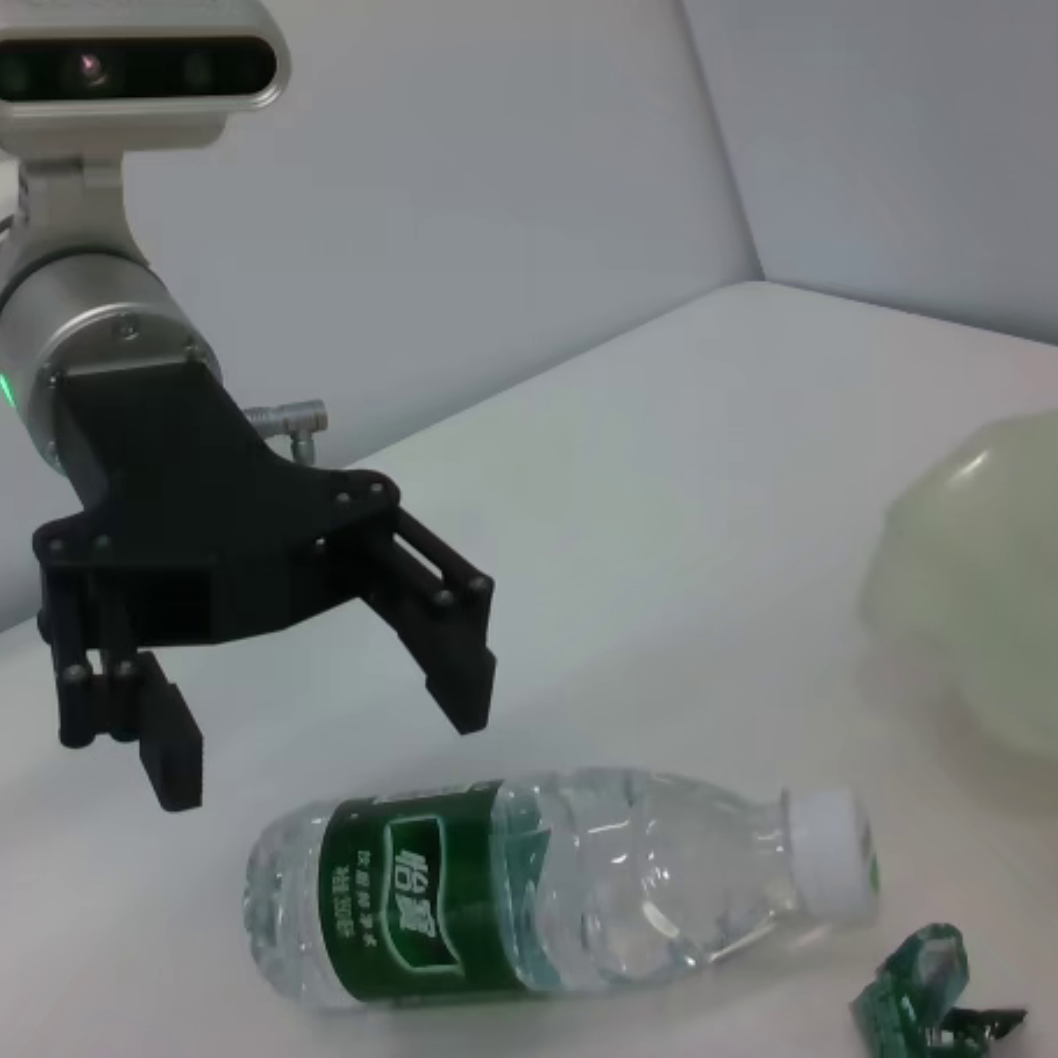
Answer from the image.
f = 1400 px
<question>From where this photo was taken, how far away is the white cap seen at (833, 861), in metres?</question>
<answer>0.365 metres</answer>
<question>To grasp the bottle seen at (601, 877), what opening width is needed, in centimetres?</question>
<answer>5.9 centimetres</answer>
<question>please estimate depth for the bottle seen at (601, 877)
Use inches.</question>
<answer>15.0 inches</answer>
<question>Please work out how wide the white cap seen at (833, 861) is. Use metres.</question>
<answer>0.020 metres</answer>
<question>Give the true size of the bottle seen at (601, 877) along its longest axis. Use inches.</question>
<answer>7.0 inches</answer>
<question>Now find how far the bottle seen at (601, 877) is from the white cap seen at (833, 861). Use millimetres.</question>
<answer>60 millimetres</answer>
